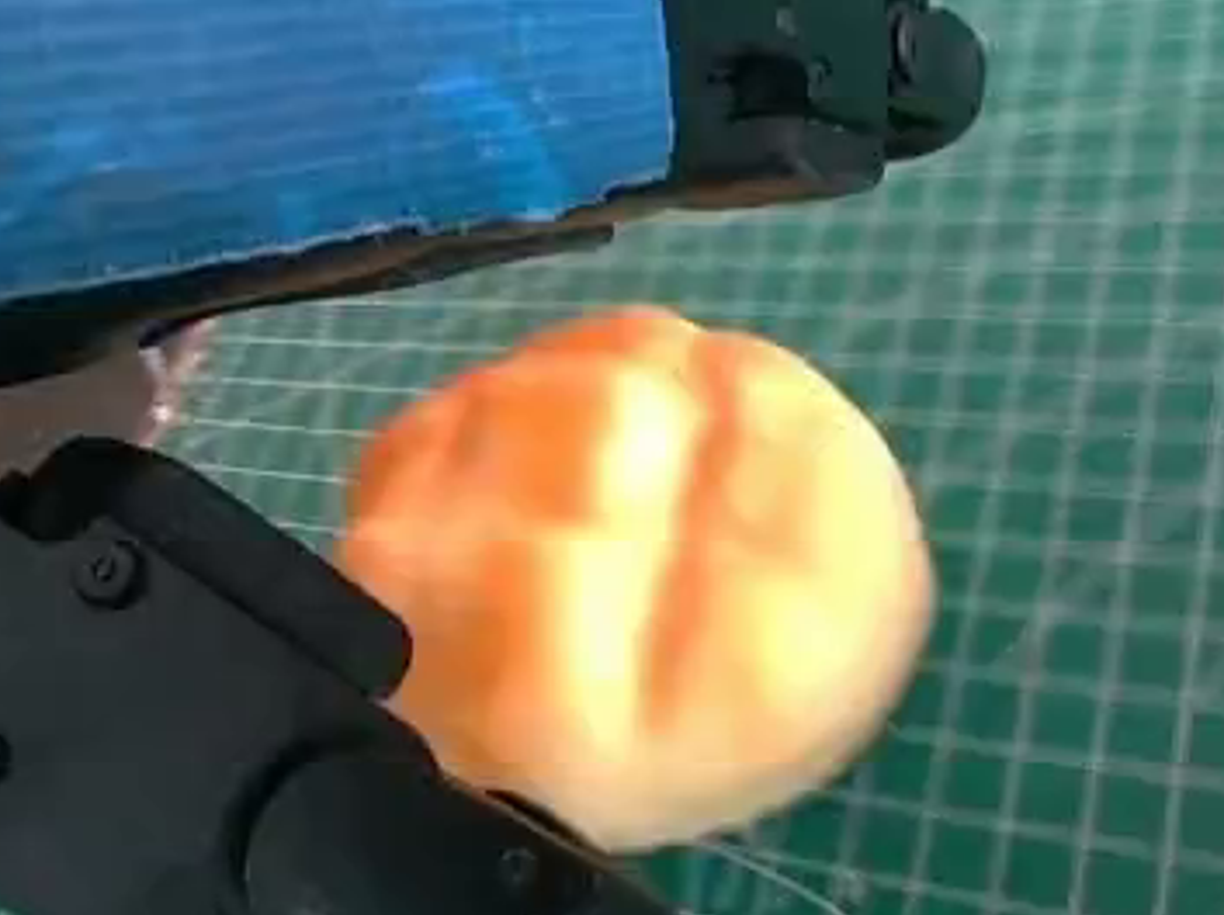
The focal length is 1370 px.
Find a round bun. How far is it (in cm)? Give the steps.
Pixel: (636, 566)
Opposite edges: (542, 335), (751, 822)
Apparent span = √((751 − 542)² + (822 − 335)²) = 530 px
True span ≈ 6.5 cm
Distance = focal length × true span ÷ apparent span = 1370 × 6.5 ÷ 530 = 16.8 cm
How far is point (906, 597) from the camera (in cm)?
16.0
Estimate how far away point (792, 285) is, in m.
0.224
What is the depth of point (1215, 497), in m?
0.179
